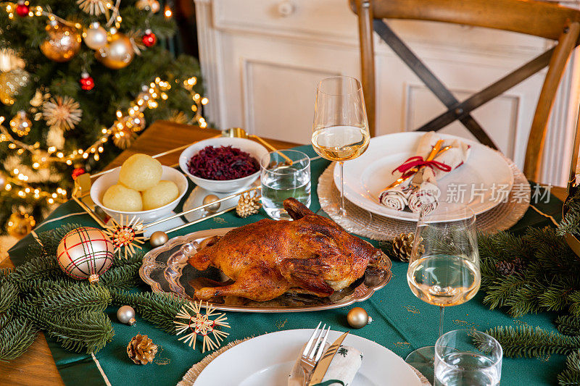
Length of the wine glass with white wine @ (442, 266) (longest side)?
0.22 m.
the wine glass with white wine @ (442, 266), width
0.09 m.
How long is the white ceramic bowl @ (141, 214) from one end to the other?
0.16 m.
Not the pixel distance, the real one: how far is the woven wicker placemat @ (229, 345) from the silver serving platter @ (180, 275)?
0.16 m.
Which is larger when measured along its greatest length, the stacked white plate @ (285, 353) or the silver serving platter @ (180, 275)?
The silver serving platter.
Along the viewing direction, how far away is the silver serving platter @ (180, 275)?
1.27 m.
